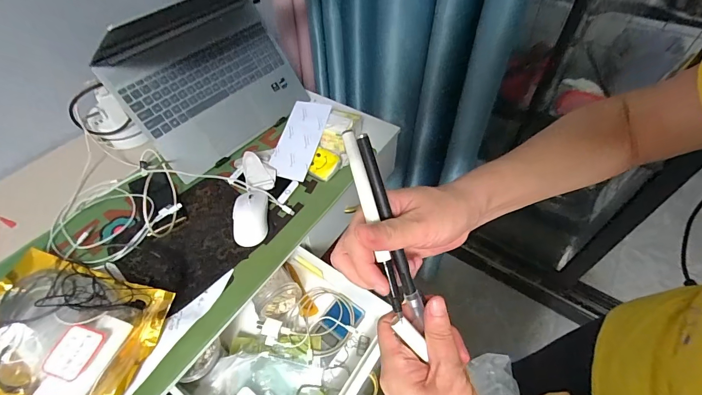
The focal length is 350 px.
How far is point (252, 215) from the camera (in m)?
0.612
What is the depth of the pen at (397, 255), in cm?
23.9
